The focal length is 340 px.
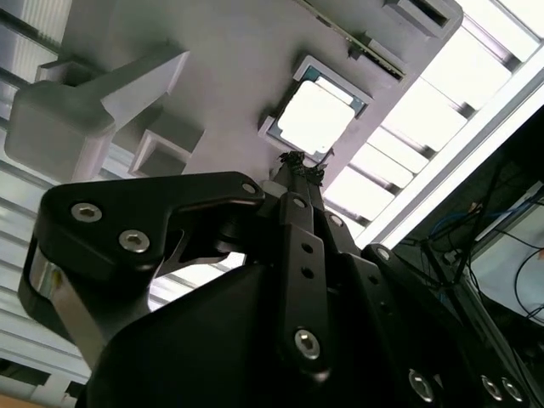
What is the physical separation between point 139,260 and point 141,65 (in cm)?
13.5

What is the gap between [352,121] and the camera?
9.76 inches

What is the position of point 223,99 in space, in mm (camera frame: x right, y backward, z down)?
(-34, -243, -75)

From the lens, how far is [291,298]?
0.236 ft

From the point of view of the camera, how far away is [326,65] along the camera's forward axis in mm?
228

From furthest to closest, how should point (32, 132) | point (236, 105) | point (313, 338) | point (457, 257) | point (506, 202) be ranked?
point (457, 257)
point (506, 202)
point (236, 105)
point (32, 132)
point (313, 338)

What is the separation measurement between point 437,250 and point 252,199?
1.361 metres

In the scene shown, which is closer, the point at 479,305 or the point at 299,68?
the point at 299,68

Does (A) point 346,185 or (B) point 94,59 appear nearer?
(B) point 94,59

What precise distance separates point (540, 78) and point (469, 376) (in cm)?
24.9

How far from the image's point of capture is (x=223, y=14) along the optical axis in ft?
0.704

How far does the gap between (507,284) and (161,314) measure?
5.172ft

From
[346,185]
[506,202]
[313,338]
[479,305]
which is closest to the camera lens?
[313,338]

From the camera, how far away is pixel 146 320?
6.3cm

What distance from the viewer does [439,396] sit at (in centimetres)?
6.4

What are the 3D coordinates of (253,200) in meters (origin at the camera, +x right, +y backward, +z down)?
(-0.006, -0.111, -0.001)

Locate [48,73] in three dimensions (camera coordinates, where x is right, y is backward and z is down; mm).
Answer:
(-135, -202, -78)

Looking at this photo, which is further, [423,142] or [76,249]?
[423,142]

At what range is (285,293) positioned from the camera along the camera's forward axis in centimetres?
7.3

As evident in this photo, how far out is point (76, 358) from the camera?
16.80 inches

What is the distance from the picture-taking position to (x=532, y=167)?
3.347ft
